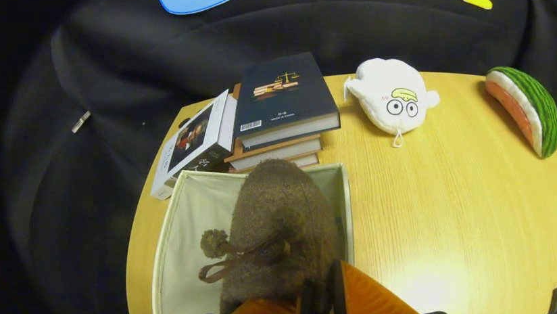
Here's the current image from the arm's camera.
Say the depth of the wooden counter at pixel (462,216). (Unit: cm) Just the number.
25.9
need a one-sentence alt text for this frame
A gripper holds a fuzzy brown item over an open fabric bin on a wooden table, with books and plush toys nearby.
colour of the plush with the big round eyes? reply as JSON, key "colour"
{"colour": "white"}
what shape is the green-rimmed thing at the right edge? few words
Wedge, like a melon slice
